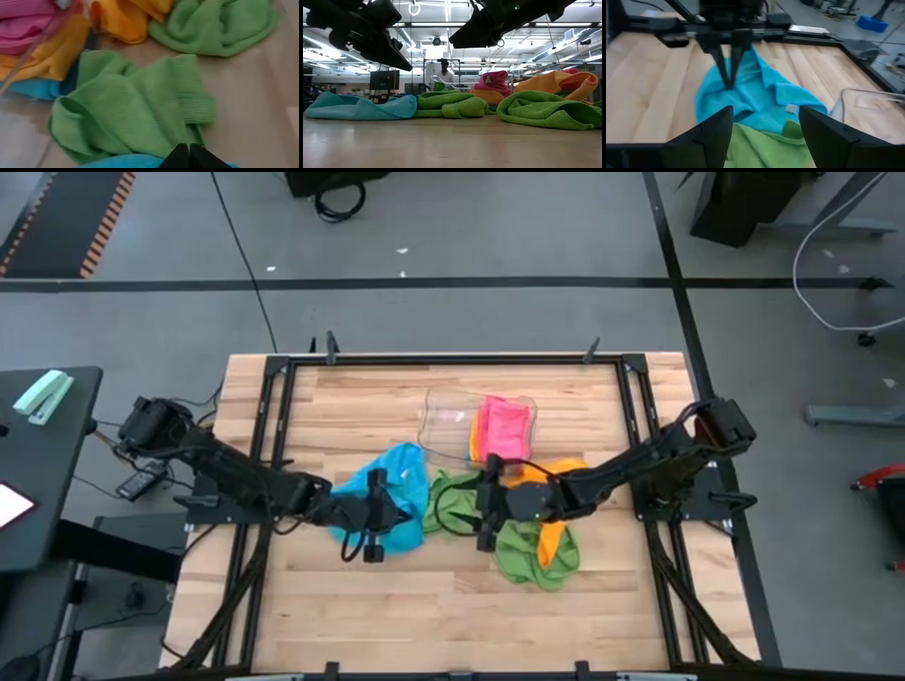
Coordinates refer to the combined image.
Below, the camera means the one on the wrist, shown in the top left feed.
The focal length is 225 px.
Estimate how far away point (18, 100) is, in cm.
27.7
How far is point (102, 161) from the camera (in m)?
0.17
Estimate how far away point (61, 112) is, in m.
0.17
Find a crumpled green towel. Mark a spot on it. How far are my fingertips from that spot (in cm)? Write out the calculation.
Where the fingertips would meet: at (192, 156), depth ≈ 11.0 cm
Crumpled green towel: at (130, 106), depth ≈ 18.7 cm
Forward = object depth − fingertip depth = 18.7 − 11.0 = 7.7 cm
Right of the fingertips ≈ -4.5 cm
Down from the fingertips ≈ -2.8 cm
Straight-line distance = √(forward² + right² + down²) = √(7.7² + (-4.5)² + (-2.8)²) = 9.3 cm
